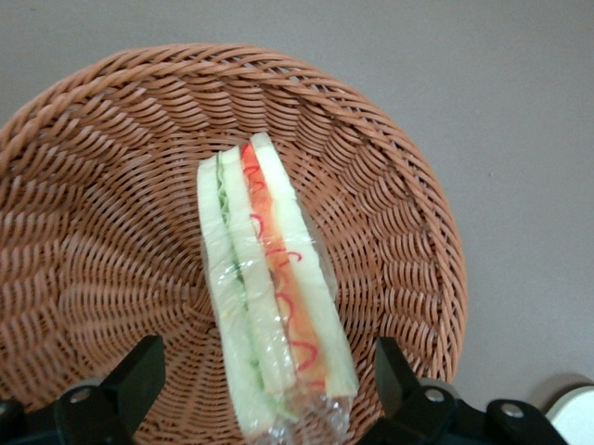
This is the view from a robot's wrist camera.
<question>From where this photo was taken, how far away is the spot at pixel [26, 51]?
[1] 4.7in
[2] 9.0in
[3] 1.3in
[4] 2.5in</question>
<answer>2</answer>
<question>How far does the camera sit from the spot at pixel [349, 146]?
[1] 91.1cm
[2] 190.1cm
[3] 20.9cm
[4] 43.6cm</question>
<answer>3</answer>
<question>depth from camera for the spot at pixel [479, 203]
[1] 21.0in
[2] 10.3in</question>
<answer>2</answer>
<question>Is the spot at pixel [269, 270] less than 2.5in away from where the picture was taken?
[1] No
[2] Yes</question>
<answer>1</answer>
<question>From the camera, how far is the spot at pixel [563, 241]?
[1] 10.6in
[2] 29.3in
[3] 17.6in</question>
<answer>1</answer>
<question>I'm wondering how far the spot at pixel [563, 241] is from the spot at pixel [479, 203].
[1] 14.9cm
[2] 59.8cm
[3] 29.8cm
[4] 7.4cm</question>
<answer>4</answer>
